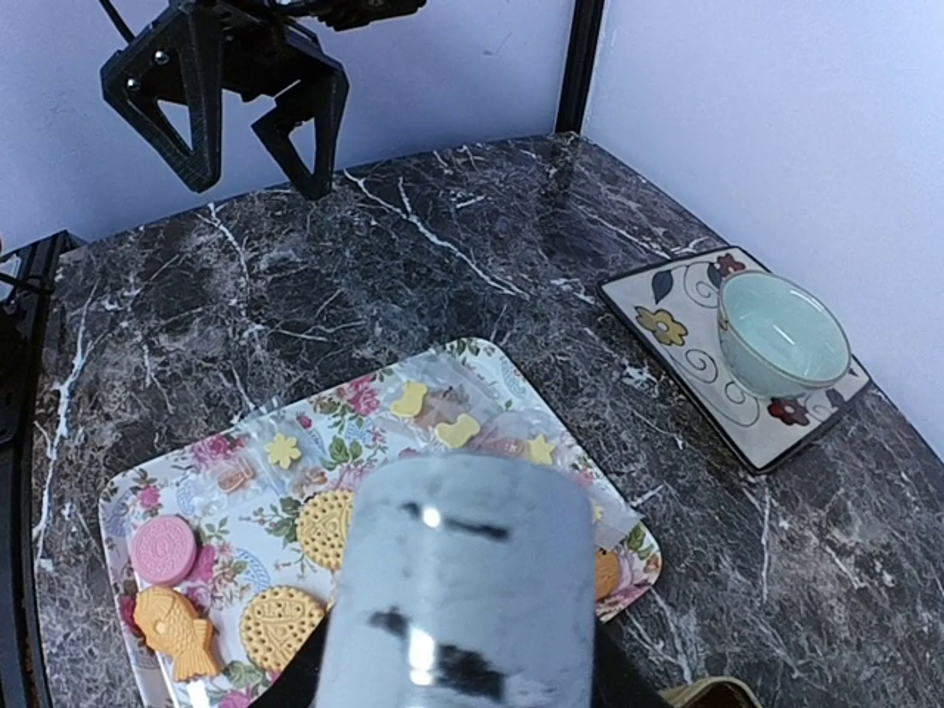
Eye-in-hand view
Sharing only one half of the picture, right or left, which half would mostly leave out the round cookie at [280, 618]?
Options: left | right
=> right
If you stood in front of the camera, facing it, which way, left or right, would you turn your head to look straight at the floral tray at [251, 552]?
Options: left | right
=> right
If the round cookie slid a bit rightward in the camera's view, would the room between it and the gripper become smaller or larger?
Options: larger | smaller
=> smaller
